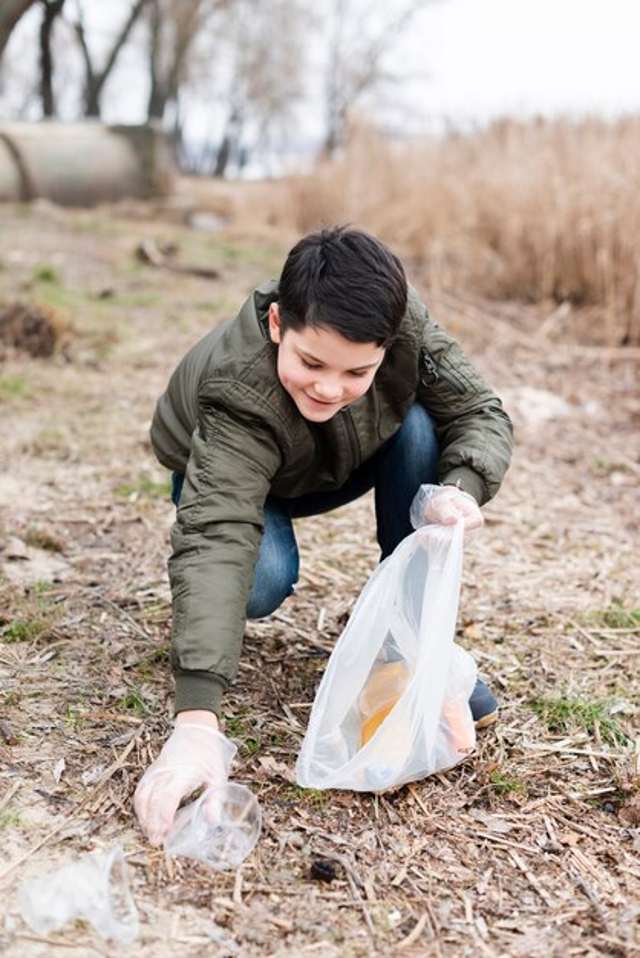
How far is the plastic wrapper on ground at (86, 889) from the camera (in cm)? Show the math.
Opposite edges: (18, 903), (134, 903)
Actual size ≈ 17.7 cm
Size in pixels = 134 − 18 = 116 px
Focal length ≈ 1060 px
Distance from the camera = focal length × actual size ÷ size in pixels = 1060 × 17.7 ÷ 116 = 161.7 cm
